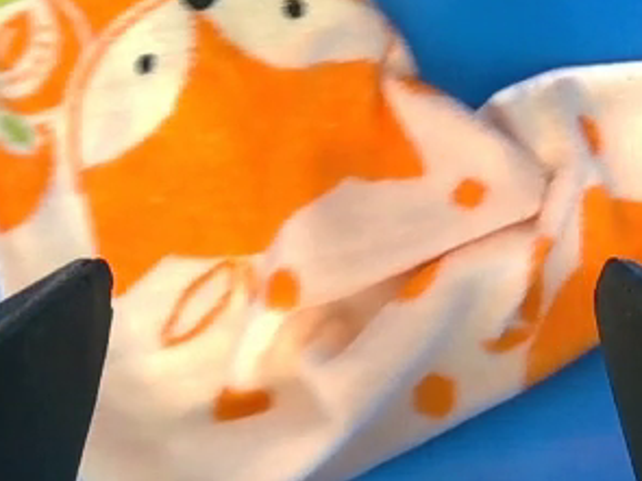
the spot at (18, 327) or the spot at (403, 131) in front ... the spot at (18, 327)
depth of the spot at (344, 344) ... 0.308 metres
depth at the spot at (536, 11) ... 0.311 metres
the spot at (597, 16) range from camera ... 0.308 metres
